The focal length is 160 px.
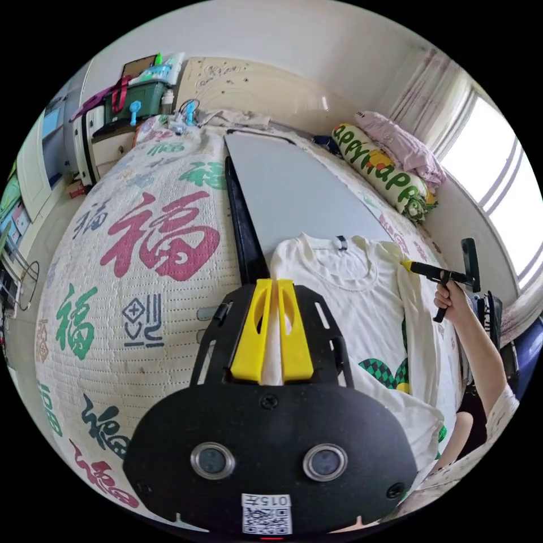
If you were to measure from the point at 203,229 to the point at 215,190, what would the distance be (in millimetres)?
178

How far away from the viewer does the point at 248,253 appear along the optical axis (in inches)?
12.78

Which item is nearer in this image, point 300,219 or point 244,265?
point 244,265

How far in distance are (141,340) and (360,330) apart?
1.359 ft

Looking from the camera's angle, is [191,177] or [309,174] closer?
[191,177]

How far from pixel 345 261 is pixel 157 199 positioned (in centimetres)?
55.9

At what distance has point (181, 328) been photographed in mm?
223

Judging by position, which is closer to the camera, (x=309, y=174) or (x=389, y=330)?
(x=389, y=330)

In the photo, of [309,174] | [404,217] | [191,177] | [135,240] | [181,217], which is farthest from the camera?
[404,217]

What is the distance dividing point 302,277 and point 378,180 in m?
1.469

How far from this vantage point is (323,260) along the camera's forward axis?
0.372 meters

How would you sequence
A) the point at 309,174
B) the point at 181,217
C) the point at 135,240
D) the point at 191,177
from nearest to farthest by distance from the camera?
the point at 135,240
the point at 181,217
the point at 191,177
the point at 309,174

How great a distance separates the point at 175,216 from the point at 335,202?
0.572 metres

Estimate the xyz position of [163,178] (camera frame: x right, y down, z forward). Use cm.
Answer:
(-38.2, -33.9, 40.4)

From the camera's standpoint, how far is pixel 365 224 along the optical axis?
0.562 meters

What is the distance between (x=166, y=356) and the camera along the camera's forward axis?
0.632 ft

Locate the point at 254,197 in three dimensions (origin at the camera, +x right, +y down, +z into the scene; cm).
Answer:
(-5.7, -22.9, 42.5)

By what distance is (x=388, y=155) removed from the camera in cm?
98.1

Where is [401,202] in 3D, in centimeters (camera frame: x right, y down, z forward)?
(108.9, -63.3, 100.5)

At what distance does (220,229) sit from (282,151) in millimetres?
807

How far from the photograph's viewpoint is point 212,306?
0.256 meters

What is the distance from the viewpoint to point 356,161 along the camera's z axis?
1.250m

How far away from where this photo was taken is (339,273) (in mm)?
366
